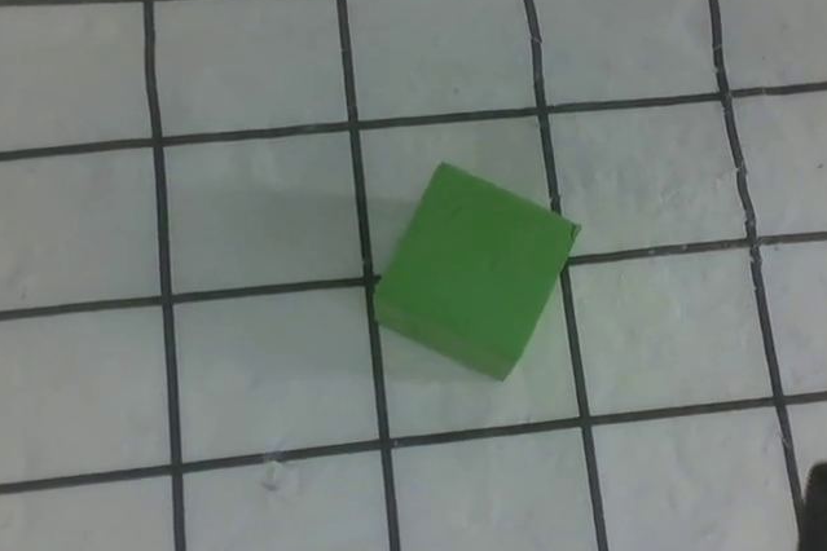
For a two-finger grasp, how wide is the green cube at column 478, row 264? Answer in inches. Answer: 1.3
